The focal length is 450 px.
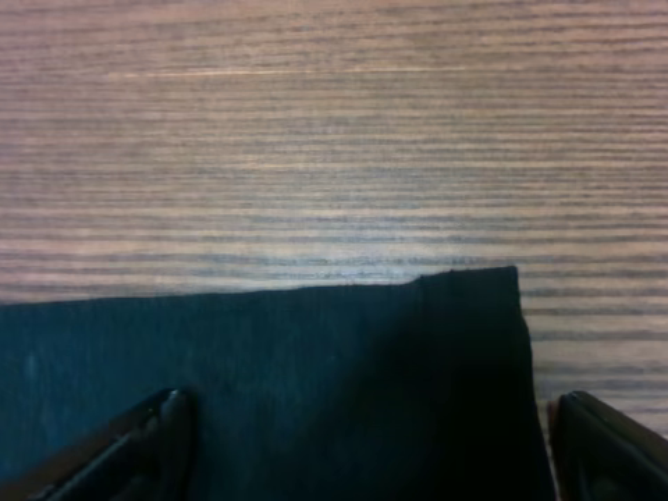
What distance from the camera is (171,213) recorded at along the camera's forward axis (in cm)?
12.2

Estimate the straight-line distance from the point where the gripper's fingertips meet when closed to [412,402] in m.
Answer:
0.011

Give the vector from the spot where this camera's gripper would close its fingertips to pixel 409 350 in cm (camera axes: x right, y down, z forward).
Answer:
(1.0, -1.1, 0.9)

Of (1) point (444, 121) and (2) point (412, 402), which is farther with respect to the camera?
(1) point (444, 121)

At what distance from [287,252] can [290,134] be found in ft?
0.115

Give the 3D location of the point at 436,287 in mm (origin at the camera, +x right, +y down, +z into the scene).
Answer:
(25, 9, 108)

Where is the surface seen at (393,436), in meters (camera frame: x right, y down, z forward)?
(0.013, 0.041, 0.098)

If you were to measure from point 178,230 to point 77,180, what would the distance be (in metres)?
0.034

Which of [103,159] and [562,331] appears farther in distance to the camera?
[103,159]

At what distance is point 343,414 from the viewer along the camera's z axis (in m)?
0.101

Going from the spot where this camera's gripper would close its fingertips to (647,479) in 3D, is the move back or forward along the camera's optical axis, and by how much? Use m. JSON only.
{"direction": "back", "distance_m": 0.034}

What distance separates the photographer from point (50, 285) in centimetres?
11.9

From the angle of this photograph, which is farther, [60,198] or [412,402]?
[60,198]

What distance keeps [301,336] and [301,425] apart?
20 mm

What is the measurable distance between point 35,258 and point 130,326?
0.109 feet

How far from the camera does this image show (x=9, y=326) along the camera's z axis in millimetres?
116

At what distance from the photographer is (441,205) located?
4.55 inches

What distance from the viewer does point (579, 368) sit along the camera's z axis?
9.9 centimetres

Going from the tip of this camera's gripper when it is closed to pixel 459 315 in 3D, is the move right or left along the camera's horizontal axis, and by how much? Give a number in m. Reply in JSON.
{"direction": "right", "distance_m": 0.022}

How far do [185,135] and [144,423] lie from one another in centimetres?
8.1

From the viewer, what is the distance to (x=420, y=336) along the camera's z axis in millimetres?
104

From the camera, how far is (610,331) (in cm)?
10.0

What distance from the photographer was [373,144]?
0.405ft

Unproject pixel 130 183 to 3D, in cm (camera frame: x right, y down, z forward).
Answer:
(-5.5, -1.8, 12.7)

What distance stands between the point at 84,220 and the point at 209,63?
0.190ft
